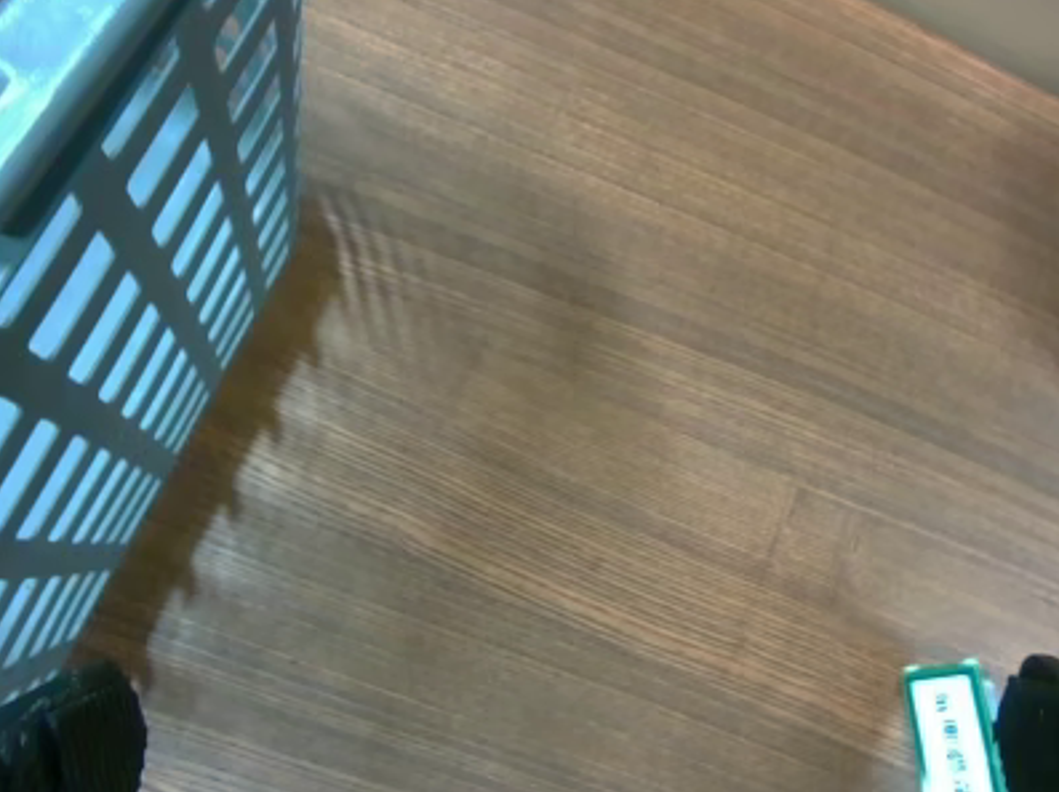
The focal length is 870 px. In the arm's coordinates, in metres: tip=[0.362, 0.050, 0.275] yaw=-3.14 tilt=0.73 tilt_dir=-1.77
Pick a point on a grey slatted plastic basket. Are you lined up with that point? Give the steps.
Grey slatted plastic basket: pixel (6, 156)
Where the gripper would land if lowered straight down: (448, 643)
Offset right in the picture ≈ -0.070 m
Offset up in the picture ≈ 0.063 m
Picture right, in the arm's axes = (cos(yaw), sin(yaw)) = (cos(-3.14), sin(-3.14)) = (-1.000, -0.002)
Picture up, in the arm's axes = (-sin(yaw), cos(yaw)) = (0.002, -1.000)
Move = offset right * picture right + offset up * picture up = -0.070 * (-1.000, -0.002) + 0.063 * (0.002, -1.000) = (0.070, -0.063) m
Goal = tip + move = (0.362, 0.050) + (0.070, -0.063) = (0.432, -0.013) m
Length of the move = sqrt(0.070^2 + (-0.063)^2) = 0.094 m
Lined up (within 0.02 m)? 0.094 >= 0.02, so no
